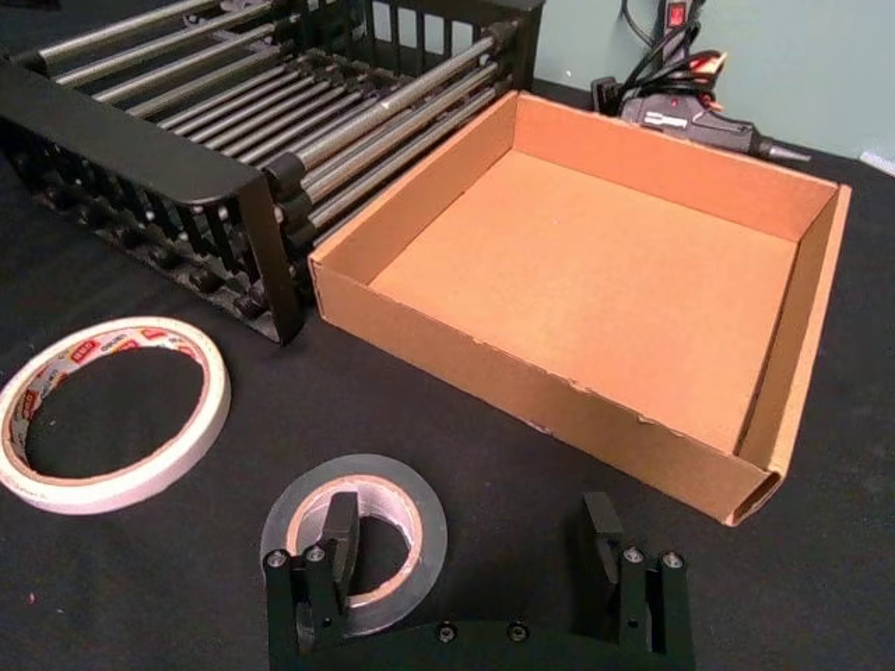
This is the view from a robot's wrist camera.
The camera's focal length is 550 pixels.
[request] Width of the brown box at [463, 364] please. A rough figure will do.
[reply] 20 cm
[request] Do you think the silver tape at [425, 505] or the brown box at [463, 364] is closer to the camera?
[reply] the silver tape
